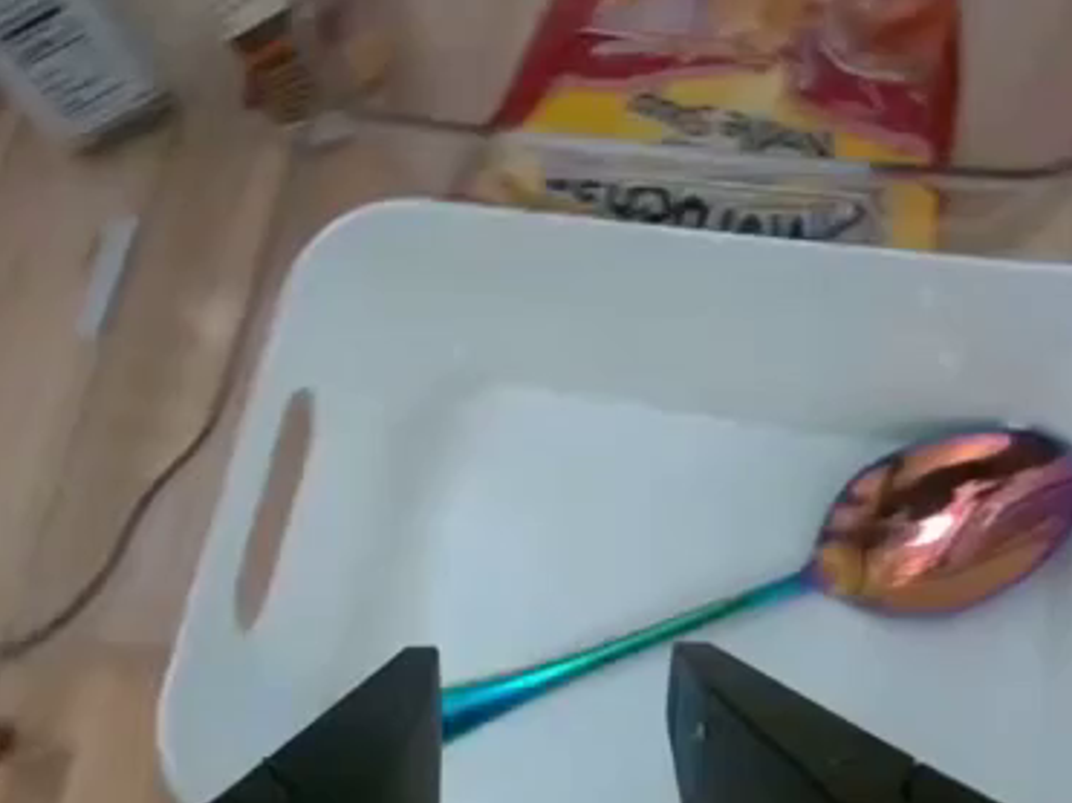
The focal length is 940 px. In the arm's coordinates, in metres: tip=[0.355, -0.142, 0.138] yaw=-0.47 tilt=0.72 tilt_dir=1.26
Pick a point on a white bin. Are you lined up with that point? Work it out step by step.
White bin: at (333, 313)
Spot straight below the gripper: (600, 788)
Gap right in the image ≈ -0.057 m
Gap up in the image ≈ 0.105 m
Image right, in the arm's axes = (cos(yaw), sin(yaw)) = (cos(-0.47), sin(-0.47)) = (0.892, -0.453)
Image up, in the arm's axes = (-sin(yaw), cos(yaw)) = (0.453, 0.892)
Move = gap right × image right + gap up × image up = -0.057 × (0.892, -0.453) + 0.105 × (0.453, 0.892) = (-0.003, 0.119) m
New position = tip + move = (0.355, -0.142) + (-0.003, 0.119) = (0.352, -0.023) m
Distance to move = √((-0.003)² + 0.119²) = 0.119 m
Lined up (within 0.02 m)? 0.119 ≥ 0.02, so no
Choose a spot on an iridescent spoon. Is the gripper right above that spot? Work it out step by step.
Iridescent spoon: at (856, 558)
Spot straight below the gripper: (600, 788)
Gap right in the image ≈ 0.067 m
Gap up in the image ≈ 0.053 m
Image right, in the arm's axes = (cos(yaw), sin(yaw)) = (cos(-0.47), sin(-0.47)) = (0.892, -0.453)
Image up, in the arm's axes = (-sin(yaw), cos(yaw)) = (0.453, 0.892)
Move = gap right × image right + gap up × image up = 0.067 × (0.892, -0.453) + 0.053 × (0.453, 0.892) = (0.084, 0.017) m
New position = tip + move = (0.355, -0.142) + (0.084, 0.017) = (0.439, -0.125) m
Distance to move = √(0.084² + 0.017²) = 0.086 m
Lined up (within 0.02 m)? 0.086 ≥ 0.02, so no
